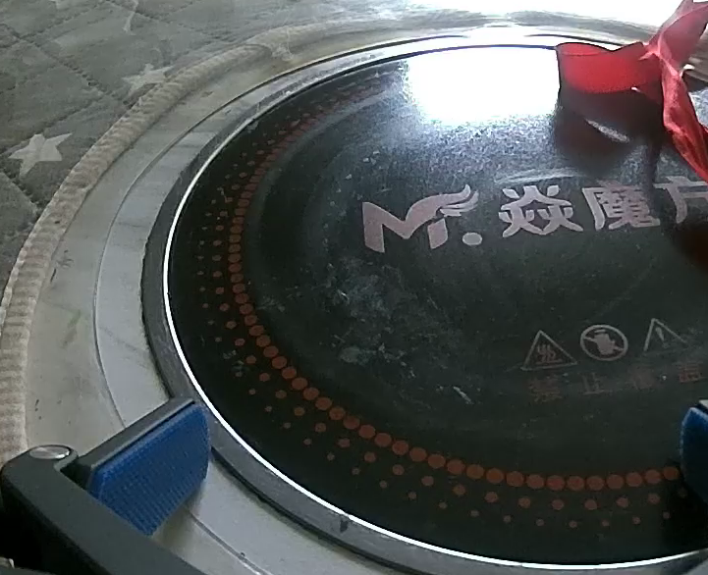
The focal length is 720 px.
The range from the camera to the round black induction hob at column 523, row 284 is 7.2 inches.
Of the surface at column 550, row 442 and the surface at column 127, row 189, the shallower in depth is the surface at column 550, row 442.
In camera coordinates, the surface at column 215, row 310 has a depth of 7.2 inches.
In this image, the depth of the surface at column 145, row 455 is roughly 4.2 inches.
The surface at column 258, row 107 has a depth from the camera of 10.1 inches.
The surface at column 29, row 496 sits 3.1 inches from the camera.
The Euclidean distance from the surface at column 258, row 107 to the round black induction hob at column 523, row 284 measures 4.9 inches.
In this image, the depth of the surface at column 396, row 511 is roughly 5.5 inches.
